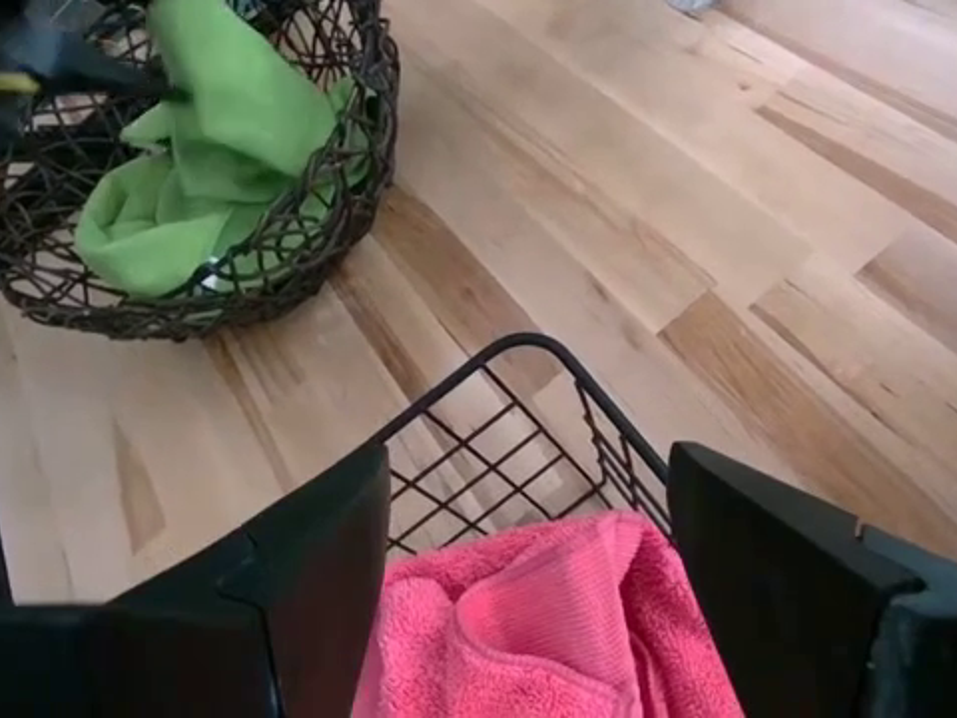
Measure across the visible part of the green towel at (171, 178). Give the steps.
Real size ≈ 17.9 cm
Opposite edges: (108, 280), (260, 37)
Size in pixels = √((260 - 108)² + (280 - 37)²) = 287 px
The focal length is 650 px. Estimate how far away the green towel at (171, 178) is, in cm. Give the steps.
Distance from the camera = focal length × real size / size in pixels = 650 × 17.9 / 287 = 40.5 cm
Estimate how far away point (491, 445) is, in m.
0.364
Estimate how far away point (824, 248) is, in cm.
33.6
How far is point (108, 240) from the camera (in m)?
0.426
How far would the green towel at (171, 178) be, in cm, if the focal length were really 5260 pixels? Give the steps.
Distance from the camera = focal length × real size / size in pixels = 5260 × 17.9 / 287 = 328.1 cm
